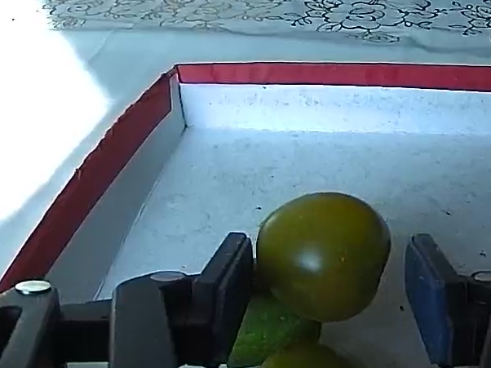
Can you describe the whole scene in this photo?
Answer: A dark two-fingered gripper reaches into a shallow, pale box, with a rounded, shiny piece of produce between its fingers. More produce is partly visible below it. The box rests on a light surface, and a cloth with a floral pattern runs along the top of the picture.
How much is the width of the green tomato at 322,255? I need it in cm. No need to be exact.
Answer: 3 centimetres
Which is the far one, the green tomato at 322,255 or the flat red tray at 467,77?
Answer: The flat red tray
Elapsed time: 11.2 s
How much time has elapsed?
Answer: 11.2 s
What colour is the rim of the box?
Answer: The rim of the box is red.
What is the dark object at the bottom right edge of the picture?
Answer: A gripper finger
